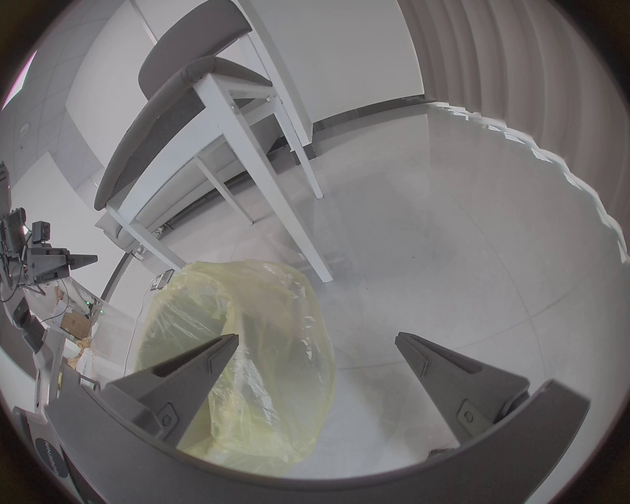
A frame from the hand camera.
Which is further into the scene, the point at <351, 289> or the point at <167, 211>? the point at <167, 211>
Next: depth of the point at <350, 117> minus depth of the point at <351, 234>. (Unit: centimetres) about 83.6 centimeters
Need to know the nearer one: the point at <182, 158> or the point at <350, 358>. the point at <182, 158>
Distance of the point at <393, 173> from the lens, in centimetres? about 57.8 centimeters
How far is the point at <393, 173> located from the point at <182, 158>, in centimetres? about 65.1 centimeters
